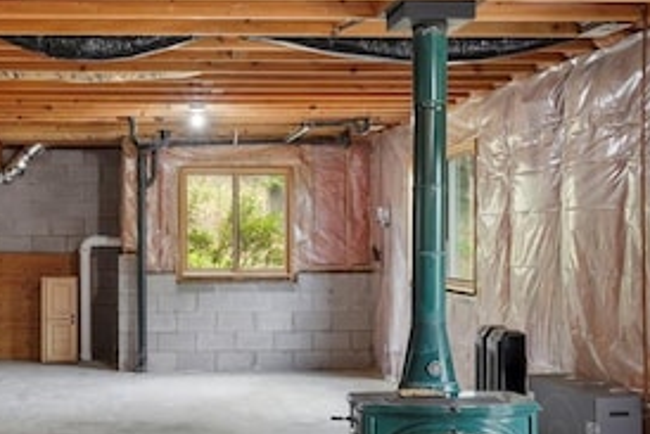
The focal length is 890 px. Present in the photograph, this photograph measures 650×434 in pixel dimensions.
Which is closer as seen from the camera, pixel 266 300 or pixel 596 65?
pixel 596 65

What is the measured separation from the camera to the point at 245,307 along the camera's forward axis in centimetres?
876

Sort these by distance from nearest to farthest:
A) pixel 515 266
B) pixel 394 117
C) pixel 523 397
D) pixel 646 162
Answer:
pixel 523 397 < pixel 646 162 < pixel 515 266 < pixel 394 117

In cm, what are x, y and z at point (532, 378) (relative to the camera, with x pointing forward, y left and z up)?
(479, -105, -84)

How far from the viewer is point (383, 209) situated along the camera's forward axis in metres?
8.54

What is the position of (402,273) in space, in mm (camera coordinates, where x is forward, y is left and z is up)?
(8143, -659, -517)

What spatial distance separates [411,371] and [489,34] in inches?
69.7

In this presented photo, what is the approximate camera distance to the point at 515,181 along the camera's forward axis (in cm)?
589

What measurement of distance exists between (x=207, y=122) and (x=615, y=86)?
3.73m

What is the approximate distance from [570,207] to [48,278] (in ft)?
18.4

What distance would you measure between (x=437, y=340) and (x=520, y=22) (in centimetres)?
165

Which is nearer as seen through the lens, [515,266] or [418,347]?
[418,347]

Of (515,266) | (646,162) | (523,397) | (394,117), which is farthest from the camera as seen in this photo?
(394,117)

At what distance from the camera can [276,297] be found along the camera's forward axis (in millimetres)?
8813

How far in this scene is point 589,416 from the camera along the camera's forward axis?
4218 mm

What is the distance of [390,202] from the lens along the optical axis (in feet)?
27.6

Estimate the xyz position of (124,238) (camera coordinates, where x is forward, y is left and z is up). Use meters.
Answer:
(8.62, 1.99, -0.21)

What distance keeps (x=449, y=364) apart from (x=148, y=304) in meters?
5.27

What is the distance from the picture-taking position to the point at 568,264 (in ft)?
16.8

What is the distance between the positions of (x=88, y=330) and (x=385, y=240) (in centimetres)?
318

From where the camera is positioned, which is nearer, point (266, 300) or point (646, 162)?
point (646, 162)

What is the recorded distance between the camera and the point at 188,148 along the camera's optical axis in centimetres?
869

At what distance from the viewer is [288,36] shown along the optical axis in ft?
14.1
